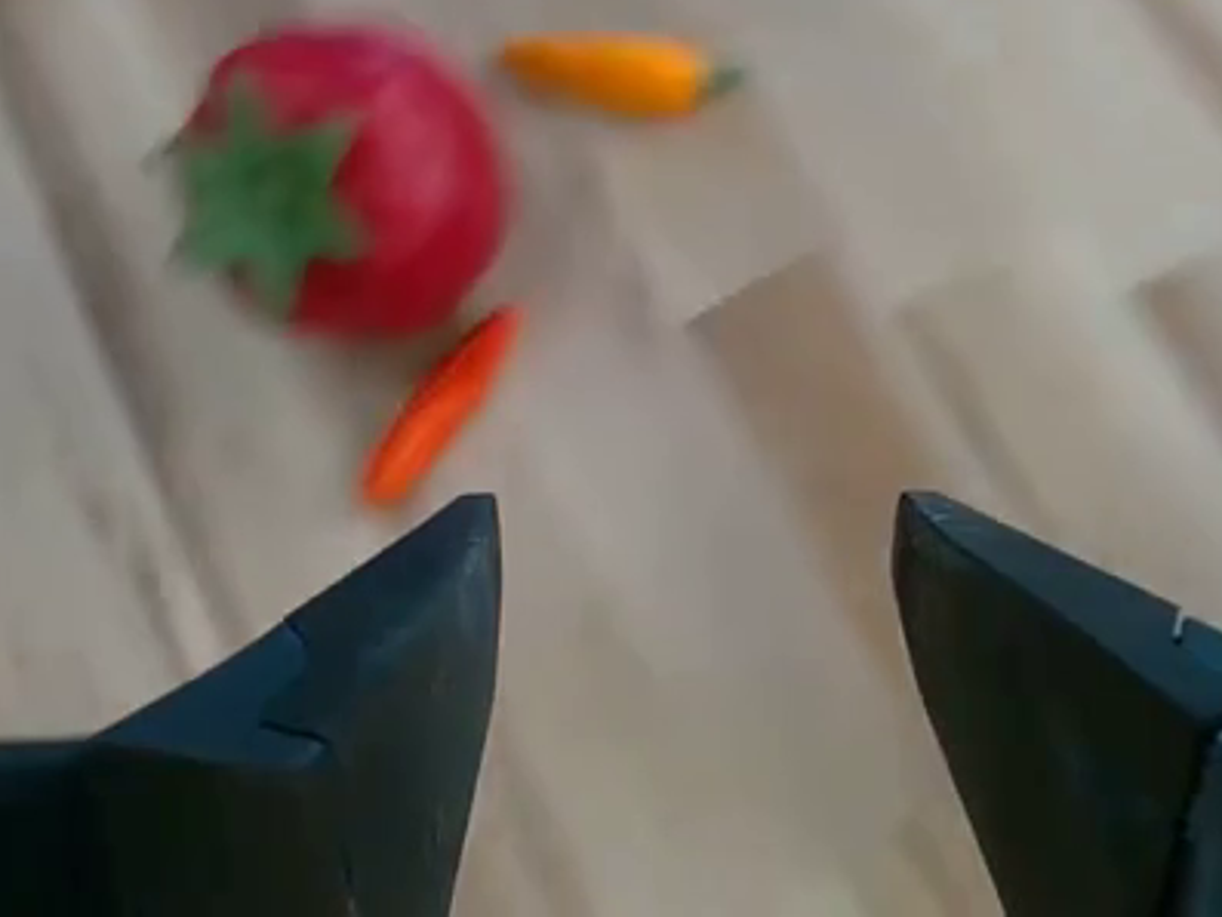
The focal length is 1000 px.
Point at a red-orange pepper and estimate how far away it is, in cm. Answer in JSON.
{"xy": [438, 410], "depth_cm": 22.8}
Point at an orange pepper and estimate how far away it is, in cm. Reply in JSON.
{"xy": [604, 72], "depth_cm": 23.9}
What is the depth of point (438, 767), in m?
0.08
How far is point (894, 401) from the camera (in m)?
0.23
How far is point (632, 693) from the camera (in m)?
0.22
